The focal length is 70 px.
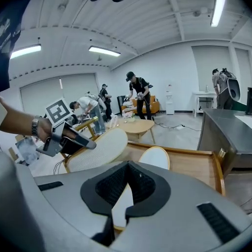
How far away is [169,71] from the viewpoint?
86.02 inches

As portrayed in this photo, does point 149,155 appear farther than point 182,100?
No

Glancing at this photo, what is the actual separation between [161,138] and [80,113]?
130.73 inches

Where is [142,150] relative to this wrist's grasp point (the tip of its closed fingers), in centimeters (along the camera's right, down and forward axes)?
(7.8, 5.7, 21.4)

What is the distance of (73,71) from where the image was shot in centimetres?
239.9

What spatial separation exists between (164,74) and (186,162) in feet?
10.700

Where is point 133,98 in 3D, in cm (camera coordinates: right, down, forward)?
(37.1, -143.4, 375.1)

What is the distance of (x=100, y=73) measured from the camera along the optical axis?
335.5 cm

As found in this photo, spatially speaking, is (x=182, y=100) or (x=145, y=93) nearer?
(x=145, y=93)

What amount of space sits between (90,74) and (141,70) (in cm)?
252.7

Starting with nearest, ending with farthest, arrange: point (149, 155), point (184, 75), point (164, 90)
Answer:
point (149, 155) < point (184, 75) < point (164, 90)

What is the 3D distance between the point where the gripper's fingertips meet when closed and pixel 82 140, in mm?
164

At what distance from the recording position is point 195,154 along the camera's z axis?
0.201 meters

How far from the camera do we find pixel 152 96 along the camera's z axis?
2.927 metres

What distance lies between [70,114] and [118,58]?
419.1 cm

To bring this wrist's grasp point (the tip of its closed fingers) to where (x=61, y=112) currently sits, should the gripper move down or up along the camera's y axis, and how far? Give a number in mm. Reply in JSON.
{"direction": "up", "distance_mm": 90}

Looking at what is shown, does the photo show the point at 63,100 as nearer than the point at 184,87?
Yes

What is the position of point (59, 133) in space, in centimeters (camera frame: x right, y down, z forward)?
(-17.6, 2.0, 15.9)

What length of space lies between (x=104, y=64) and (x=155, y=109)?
347.5 cm

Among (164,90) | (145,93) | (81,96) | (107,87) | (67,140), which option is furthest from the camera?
(107,87)

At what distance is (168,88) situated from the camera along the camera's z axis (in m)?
2.310

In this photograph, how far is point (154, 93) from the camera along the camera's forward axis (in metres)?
2.899

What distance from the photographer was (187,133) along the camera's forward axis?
4.284ft

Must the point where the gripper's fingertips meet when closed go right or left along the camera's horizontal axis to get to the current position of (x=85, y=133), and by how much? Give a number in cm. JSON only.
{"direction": "left", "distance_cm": 131.7}

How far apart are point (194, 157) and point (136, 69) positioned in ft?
12.642

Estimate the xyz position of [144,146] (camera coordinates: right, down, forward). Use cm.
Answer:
(8.6, 9.3, 32.7)

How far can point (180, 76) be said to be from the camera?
2.020 m
